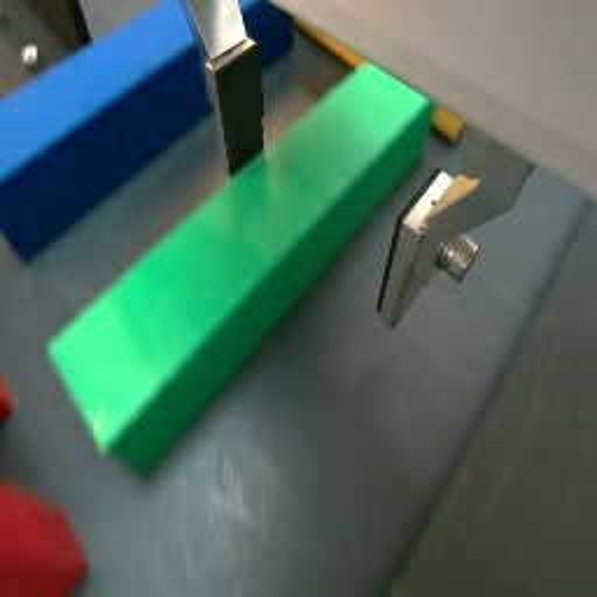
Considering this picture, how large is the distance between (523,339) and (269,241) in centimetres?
11.7

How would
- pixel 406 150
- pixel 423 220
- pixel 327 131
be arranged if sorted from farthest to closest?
1. pixel 406 150
2. pixel 327 131
3. pixel 423 220

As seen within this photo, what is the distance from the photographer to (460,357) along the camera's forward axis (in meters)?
0.168

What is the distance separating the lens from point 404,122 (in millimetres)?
175

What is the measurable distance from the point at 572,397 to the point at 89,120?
0.221 metres

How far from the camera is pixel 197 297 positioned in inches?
5.27

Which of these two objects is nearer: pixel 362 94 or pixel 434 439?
pixel 434 439

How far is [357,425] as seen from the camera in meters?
0.154

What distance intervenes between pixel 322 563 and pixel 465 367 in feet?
0.296

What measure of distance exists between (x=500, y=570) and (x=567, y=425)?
4.6 centimetres

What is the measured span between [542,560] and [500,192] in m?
0.080

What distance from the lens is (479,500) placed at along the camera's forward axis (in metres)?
0.126

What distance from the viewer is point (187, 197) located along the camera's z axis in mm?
200

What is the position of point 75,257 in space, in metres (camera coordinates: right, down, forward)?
(-0.109, -0.015, 0.183)

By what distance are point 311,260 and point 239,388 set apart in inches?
2.10

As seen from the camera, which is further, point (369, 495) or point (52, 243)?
point (52, 243)

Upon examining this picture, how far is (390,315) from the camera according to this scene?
141mm

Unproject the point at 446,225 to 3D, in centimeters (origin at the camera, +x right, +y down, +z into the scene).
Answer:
(4.7, -1.7, 11.0)

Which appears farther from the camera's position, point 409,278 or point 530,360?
point 530,360

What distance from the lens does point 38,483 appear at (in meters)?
0.141

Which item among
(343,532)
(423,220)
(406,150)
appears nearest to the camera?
(423,220)

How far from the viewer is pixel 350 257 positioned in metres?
0.188

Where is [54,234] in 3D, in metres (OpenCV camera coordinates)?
(-0.121, -0.025, 0.184)
